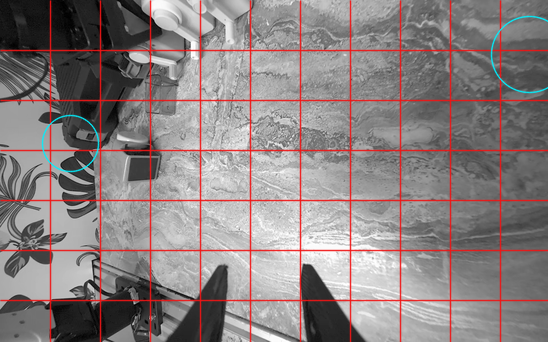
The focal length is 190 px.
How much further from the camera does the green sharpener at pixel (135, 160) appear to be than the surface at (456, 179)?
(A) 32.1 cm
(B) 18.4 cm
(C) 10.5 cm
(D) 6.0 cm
B

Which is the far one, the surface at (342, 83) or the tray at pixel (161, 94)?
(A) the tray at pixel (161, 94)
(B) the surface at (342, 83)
A

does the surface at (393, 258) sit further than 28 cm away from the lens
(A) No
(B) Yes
A

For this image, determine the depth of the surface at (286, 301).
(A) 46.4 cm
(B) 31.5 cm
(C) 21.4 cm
C

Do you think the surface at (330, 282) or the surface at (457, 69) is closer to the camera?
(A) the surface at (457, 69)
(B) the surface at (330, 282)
A

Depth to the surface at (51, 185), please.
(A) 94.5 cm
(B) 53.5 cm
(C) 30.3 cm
B

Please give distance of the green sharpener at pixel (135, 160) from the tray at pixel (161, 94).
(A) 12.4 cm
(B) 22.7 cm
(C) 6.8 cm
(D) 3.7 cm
A

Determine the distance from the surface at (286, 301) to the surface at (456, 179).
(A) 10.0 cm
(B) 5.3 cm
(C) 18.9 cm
C

